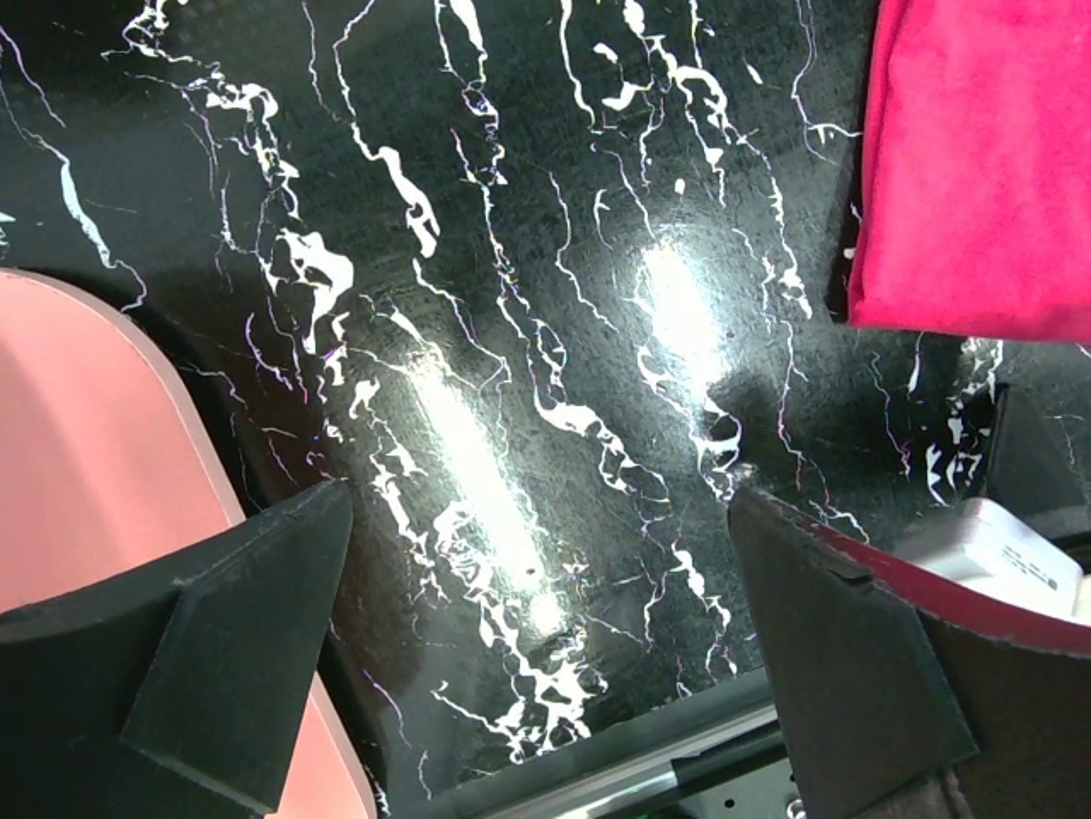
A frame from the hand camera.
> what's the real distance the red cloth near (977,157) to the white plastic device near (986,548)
~7.3 inches
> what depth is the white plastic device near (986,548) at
~8.3 inches
